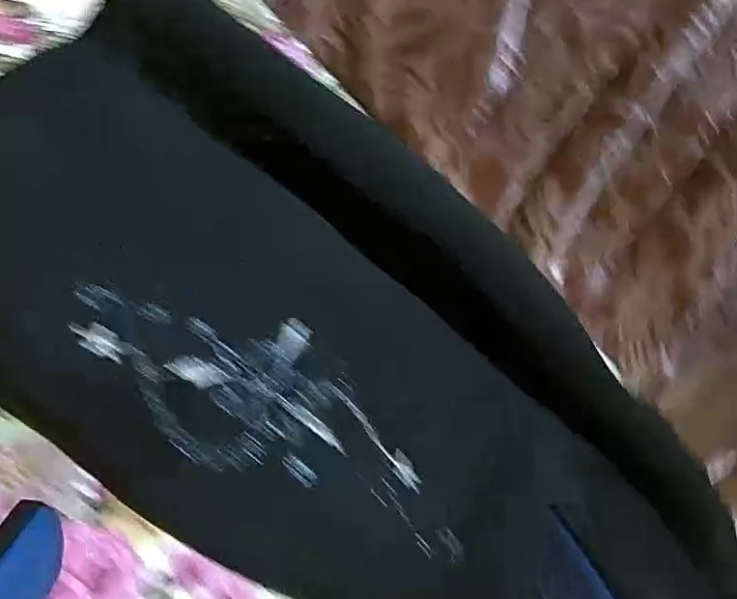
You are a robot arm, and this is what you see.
[request] Relative to the camera, is point (x=201, y=481) nearer than point (x=710, y=366)?
[reply] yes
[request] Tell me if point (x=148, y=542) is beyond 300 mm from the camera.
[reply] no
[request] camera to the pants at (x=207, y=319) distance pls
A rough figure will do. Tell me briefly. Answer "absent" if you can't see it.
[reply] Approximately 192 mm.
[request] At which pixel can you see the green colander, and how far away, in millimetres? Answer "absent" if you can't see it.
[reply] absent
